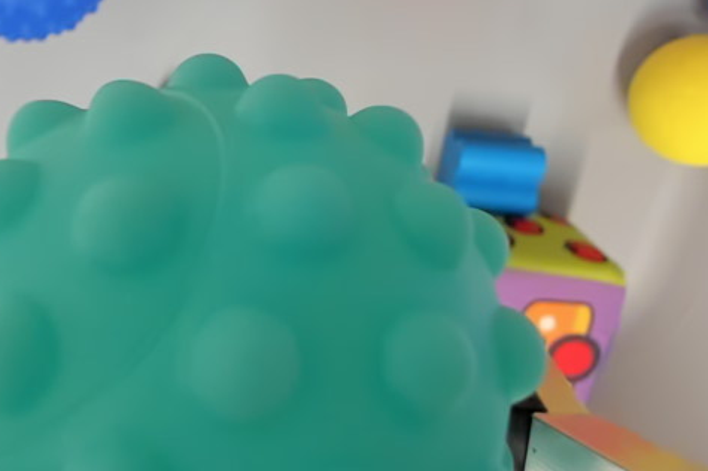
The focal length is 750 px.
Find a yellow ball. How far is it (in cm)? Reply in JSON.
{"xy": [672, 97], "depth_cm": 33.8}
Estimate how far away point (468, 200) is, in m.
0.37
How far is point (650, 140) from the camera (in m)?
0.36
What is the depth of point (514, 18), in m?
0.38
